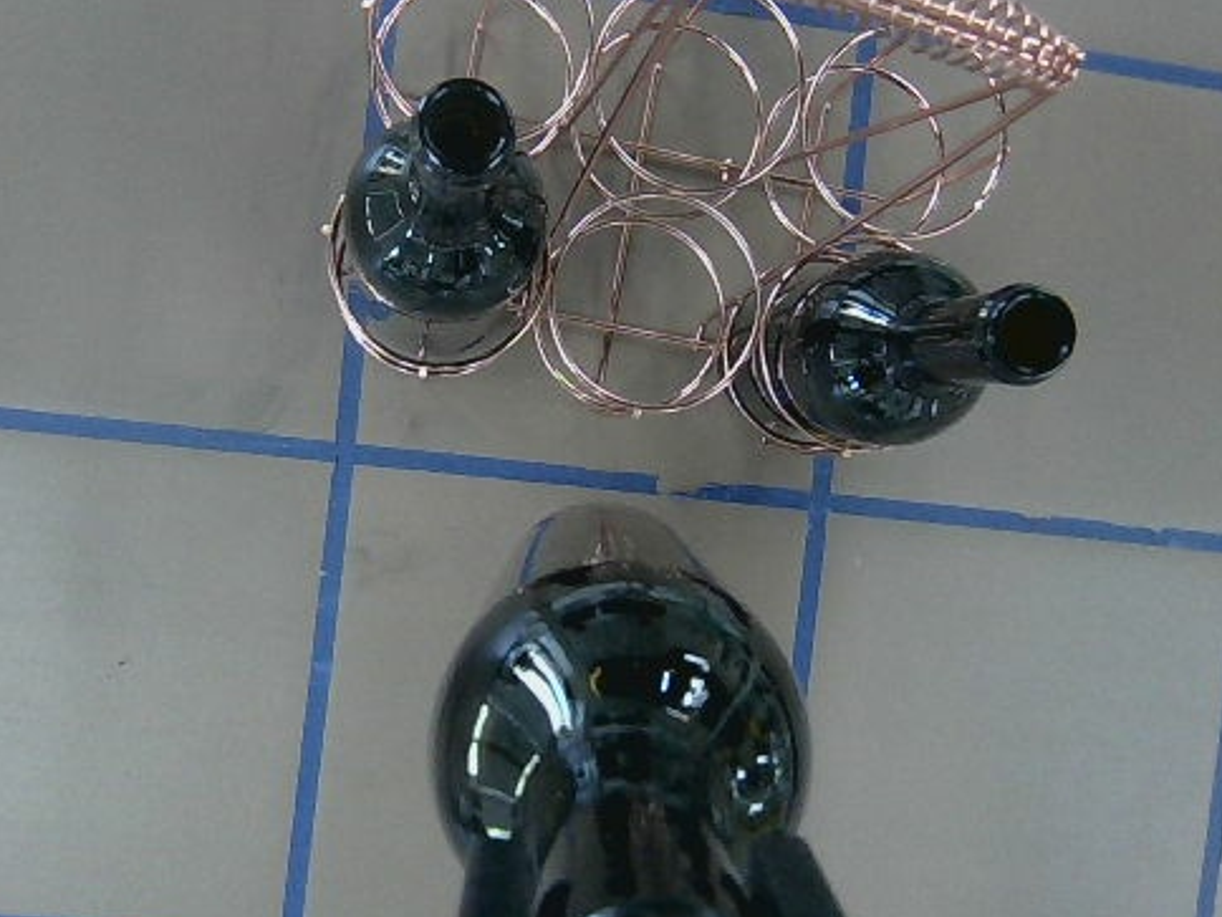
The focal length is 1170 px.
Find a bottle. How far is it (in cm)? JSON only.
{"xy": [440, 200], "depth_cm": 34.2}
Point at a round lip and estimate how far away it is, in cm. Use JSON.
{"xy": [463, 119], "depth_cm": 31.1}
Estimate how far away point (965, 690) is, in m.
0.603
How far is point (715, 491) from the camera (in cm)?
58.4
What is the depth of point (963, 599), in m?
0.601
